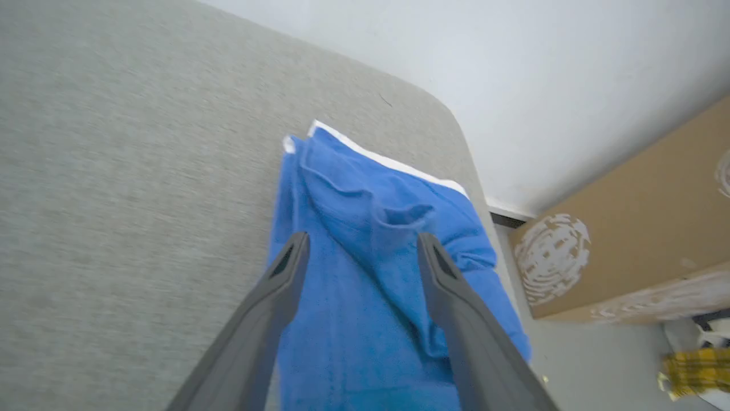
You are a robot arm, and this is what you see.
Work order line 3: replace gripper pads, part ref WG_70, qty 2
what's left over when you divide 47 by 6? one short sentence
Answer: Dividing 47 by 6 leaves a remainder of 5.
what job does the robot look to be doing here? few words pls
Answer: Folding or handling blue cloth
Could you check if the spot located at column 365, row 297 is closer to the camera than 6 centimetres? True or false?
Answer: False
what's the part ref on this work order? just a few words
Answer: Part ref WG_70
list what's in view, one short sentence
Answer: There's a blue cloth on a grey surface, two dark gripper fingers, a brown cardboard box, a pale wall and something yellow checked at the lower right.
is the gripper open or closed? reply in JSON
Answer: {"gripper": "open"}
